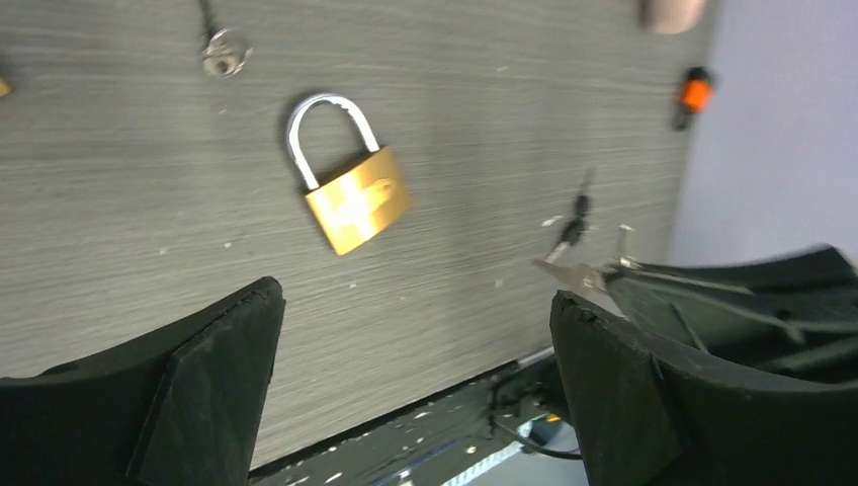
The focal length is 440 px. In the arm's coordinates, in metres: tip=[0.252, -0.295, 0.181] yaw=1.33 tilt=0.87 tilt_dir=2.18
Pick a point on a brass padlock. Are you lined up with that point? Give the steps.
Brass padlock: at (361, 201)
Where the gripper would land if it went straight down: (260, 218)
Gap right in the picture ≈ 0.061 m
Gap up in the picture ≈ 0.007 m
Picture right, in the arm's axes = (cos(yaw), sin(yaw)) = (cos(1.33), sin(1.33)) = (0.238, 0.971)
Picture up, in the arm's axes = (-sin(yaw), cos(yaw)) = (-0.971, 0.238)
Move = gap right × picture right + gap up × picture up = 0.061 × (0.238, 0.971) + 0.007 × (-0.971, 0.238) = (0.008, 0.061) m
New position = tip + move = (0.252, -0.295) + (0.008, 0.061) = (0.260, -0.234) m
Distance to move = √(0.008² + 0.061²) = 0.062 m
Lined up (within 0.02 m)? 0.062 ≥ 0.02, so no
